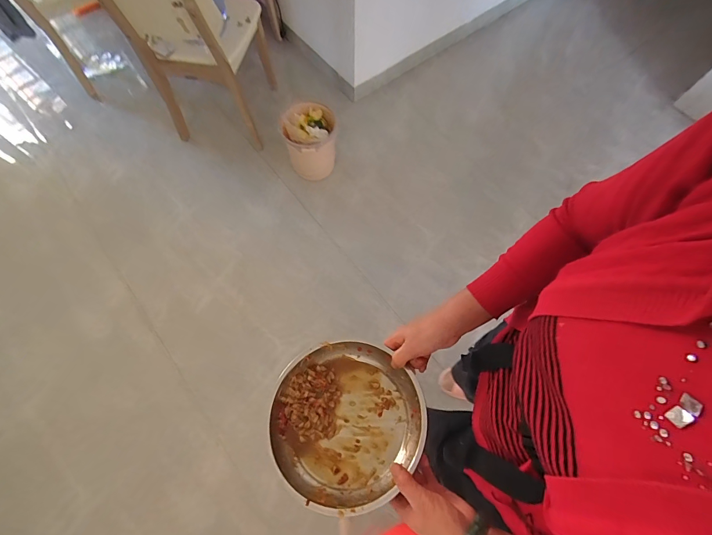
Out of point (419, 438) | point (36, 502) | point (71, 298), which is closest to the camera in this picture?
point (419, 438)

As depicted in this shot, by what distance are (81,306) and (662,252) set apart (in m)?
1.698

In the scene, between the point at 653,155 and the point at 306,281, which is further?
the point at 306,281

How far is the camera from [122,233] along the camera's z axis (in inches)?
55.44

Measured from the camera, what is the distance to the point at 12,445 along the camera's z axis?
3.854 feet

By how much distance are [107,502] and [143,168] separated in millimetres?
1342

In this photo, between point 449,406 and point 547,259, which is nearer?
point 547,259

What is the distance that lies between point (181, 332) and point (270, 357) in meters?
0.354

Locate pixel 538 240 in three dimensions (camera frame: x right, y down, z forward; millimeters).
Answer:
(229, -34, 424)

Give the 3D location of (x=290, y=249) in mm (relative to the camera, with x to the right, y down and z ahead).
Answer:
(-274, -74, 1416)

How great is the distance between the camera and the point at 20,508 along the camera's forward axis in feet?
3.583

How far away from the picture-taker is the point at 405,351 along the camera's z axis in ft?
1.586

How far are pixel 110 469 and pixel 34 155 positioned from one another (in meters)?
1.480

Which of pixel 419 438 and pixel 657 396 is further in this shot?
pixel 419 438

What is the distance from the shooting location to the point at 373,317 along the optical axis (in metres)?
1.316

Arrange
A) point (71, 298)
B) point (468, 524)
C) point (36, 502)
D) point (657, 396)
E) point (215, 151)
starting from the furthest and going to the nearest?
point (215, 151) > point (71, 298) > point (36, 502) > point (468, 524) > point (657, 396)

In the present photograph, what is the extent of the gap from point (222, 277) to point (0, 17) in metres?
1.552

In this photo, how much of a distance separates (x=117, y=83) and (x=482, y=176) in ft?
6.183

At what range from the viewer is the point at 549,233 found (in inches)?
16.30

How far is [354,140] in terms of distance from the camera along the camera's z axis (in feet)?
5.264

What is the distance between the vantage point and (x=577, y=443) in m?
0.254

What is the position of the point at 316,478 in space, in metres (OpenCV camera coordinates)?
(-0.055, 0.293, 0.471)

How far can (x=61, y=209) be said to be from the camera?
4.644 feet
